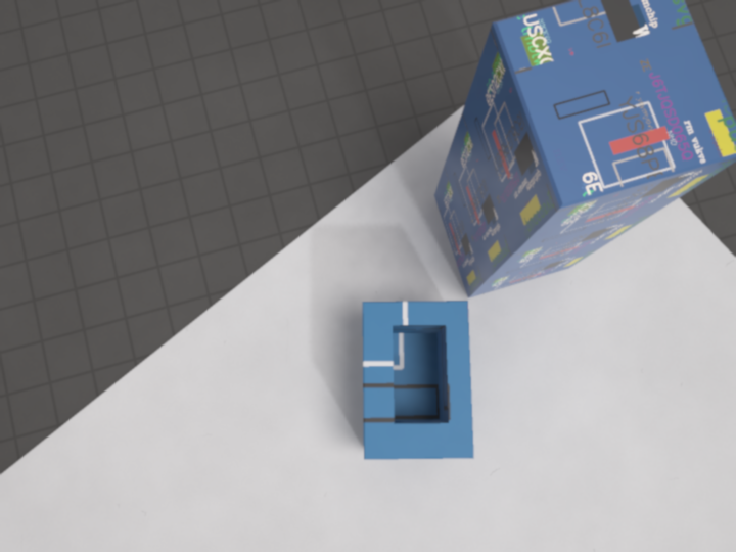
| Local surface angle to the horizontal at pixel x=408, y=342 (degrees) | 0 deg |
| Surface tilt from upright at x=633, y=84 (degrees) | 90 deg |
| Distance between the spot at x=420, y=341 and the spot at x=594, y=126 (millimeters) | 150 millimetres |
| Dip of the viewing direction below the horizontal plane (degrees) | 80 deg |
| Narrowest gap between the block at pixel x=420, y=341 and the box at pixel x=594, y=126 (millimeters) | 11 millimetres |
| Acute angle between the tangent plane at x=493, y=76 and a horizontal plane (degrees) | 90 deg |
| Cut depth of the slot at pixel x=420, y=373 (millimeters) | 33 millimetres |
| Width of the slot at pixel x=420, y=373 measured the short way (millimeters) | 21 millimetres |
